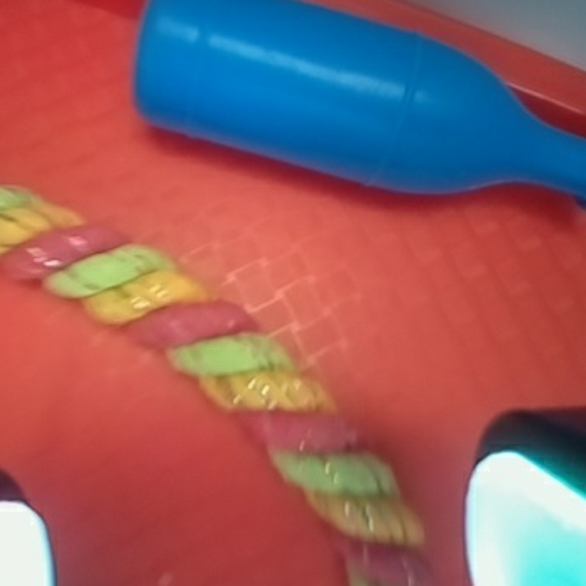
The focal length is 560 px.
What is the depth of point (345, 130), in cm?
11.1
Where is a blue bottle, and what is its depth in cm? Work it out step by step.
Pixel: (250, 70)
Edge pixels: (369, 184), (411, 34)
Apparent span = √((411 − 369)² + (184 − 34)²) = 156 px
Actual span ≈ 3.1 cm
Depth = focal length × actual span / apparent span = 560 × 3.1 / 156 = 11.1 cm
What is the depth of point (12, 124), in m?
0.129
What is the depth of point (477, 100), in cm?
11.0
